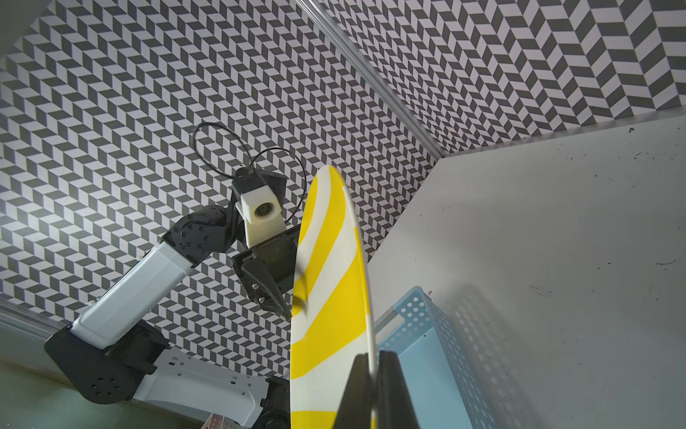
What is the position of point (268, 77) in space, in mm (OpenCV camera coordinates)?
(-216, -356, 647)

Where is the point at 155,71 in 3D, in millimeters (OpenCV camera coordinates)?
(-460, -326, 570)

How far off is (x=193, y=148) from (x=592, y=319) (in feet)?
2.578

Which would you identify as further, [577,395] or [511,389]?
[511,389]

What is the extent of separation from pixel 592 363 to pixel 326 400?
10.53 inches

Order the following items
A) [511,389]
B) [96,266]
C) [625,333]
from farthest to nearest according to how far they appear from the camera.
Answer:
[96,266]
[511,389]
[625,333]

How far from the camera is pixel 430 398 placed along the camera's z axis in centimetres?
32.8

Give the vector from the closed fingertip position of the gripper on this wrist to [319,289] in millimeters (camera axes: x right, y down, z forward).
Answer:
(-21, -5, 71)

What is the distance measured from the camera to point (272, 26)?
0.630m

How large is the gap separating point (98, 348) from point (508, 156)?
0.751 m

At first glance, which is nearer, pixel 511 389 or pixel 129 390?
pixel 511 389

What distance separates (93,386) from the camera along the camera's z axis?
341 millimetres

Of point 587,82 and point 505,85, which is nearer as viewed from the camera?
point 587,82

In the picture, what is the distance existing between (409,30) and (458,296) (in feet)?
1.661

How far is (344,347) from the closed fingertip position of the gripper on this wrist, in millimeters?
26

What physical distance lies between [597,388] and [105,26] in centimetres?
97.5

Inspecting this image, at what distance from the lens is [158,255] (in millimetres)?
348

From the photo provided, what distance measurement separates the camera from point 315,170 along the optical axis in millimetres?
730

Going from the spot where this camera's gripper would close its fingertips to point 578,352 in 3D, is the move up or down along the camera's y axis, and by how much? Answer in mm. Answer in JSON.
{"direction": "down", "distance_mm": 77}

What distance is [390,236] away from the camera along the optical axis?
0.664 m

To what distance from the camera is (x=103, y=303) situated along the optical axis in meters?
0.339

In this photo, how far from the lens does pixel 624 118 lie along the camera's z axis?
348 mm

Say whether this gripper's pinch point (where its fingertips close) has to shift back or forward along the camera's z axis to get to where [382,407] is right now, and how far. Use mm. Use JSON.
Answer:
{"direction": "back", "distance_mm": 33}

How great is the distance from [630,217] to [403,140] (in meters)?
0.589

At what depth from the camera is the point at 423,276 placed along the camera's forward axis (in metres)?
0.470

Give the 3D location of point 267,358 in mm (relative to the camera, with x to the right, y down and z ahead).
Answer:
(-259, 413, 758)

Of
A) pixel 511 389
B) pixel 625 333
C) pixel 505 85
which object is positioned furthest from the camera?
pixel 505 85
